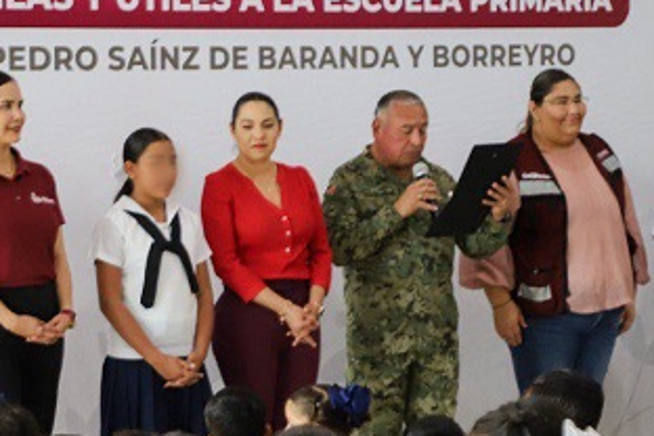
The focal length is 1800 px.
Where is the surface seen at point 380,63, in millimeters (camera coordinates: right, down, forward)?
(186, -538, 6355)

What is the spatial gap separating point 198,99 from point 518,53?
1.28 m

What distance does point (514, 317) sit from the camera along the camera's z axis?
6103 millimetres

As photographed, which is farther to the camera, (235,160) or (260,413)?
(235,160)

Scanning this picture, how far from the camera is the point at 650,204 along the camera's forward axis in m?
6.84

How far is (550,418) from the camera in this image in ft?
10.9

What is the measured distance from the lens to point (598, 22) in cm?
675

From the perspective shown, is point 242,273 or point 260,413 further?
point 242,273

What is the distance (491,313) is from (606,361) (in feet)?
1.73

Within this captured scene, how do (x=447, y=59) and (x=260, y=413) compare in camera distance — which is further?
(x=447, y=59)

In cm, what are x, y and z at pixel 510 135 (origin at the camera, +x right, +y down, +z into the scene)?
(66, -30, 660)

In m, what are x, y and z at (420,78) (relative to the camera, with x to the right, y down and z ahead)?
(0.33, -0.49, 6.43)

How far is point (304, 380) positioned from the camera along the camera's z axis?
587 centimetres

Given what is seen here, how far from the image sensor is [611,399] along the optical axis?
6788mm

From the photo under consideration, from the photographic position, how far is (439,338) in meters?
6.01

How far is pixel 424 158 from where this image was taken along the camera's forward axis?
251 inches

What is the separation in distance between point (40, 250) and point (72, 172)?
1.55ft

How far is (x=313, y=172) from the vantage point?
6.24 m

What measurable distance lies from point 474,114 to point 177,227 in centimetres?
136

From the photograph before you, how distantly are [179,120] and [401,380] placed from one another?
3.74ft

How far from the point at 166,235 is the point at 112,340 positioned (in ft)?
1.27
